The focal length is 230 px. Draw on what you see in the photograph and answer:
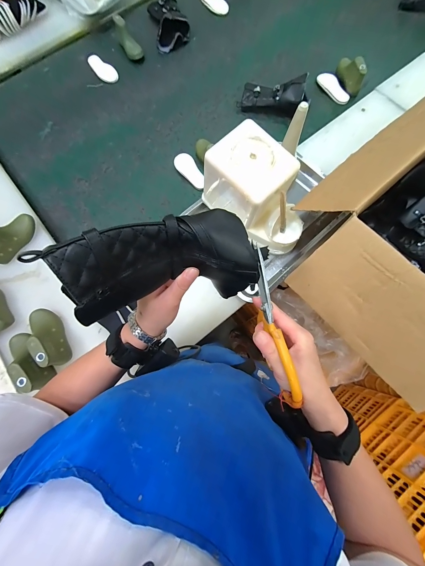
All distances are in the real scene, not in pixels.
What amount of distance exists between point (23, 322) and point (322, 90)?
3.619 ft

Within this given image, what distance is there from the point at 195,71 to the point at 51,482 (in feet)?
3.507

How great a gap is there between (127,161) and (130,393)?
69.4cm

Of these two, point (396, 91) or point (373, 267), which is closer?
point (373, 267)

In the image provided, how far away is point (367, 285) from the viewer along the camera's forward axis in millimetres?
368

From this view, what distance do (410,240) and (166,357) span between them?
0.671m

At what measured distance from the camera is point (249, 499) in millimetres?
154

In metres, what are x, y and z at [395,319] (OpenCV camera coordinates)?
(0.287, 0.058, 0.364)

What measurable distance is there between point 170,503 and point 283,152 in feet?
1.677

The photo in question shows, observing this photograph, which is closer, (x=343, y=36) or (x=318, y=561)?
(x=318, y=561)

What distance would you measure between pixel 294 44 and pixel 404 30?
1.278ft

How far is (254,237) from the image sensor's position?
1.748 feet

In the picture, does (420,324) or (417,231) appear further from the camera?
(417,231)

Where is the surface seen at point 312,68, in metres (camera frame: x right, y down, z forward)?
(0.338, -0.727, 0.785)

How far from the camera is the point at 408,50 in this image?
2.578 ft

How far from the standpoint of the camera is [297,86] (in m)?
0.690

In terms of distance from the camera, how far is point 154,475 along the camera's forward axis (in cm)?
15.3

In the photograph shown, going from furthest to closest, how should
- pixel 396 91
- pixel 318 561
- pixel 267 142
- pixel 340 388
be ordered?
1. pixel 340 388
2. pixel 396 91
3. pixel 267 142
4. pixel 318 561

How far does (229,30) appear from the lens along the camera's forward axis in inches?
32.96

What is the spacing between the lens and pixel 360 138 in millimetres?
646

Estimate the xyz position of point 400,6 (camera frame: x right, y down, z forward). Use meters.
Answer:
(0.682, -1.007, 0.842)

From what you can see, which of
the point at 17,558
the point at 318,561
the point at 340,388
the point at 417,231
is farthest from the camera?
the point at 340,388

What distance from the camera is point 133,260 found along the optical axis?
219 millimetres
